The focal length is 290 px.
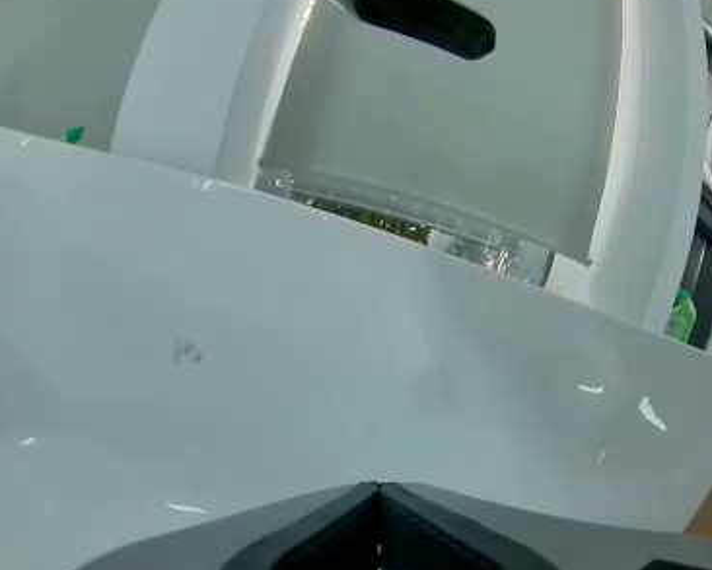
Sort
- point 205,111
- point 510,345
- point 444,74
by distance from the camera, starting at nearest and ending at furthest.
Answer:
point 510,345 → point 205,111 → point 444,74

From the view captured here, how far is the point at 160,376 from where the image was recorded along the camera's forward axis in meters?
0.326

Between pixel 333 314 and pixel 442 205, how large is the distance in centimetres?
37.0

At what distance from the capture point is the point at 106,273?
1.082ft

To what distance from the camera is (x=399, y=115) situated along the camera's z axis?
1.814 ft

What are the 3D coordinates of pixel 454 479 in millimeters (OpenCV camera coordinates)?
(119, 232, 293)

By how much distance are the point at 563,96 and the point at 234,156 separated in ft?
2.272

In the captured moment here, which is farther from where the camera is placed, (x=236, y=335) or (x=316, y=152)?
(x=316, y=152)

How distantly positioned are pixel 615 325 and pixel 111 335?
0.609m

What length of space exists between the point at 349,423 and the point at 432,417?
0.099m

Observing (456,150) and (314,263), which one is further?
(456,150)

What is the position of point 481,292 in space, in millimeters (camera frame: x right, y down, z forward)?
(139, 6, 313)

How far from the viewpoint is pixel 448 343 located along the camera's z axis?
31.2 centimetres

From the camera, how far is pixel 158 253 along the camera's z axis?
0.333 m

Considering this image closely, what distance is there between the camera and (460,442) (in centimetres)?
29.9

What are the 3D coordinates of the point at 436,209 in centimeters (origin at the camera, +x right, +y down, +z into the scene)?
(15.7, -15.3, 57.3)

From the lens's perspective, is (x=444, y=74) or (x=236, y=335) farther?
(x=444, y=74)

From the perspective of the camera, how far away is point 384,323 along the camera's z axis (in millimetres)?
319

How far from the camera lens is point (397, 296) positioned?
0.320m

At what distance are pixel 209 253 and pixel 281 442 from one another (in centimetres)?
24.2

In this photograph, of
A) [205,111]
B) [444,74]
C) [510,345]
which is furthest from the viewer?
[444,74]

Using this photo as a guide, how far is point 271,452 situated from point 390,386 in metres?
0.173

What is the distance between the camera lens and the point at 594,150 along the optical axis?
1.838ft
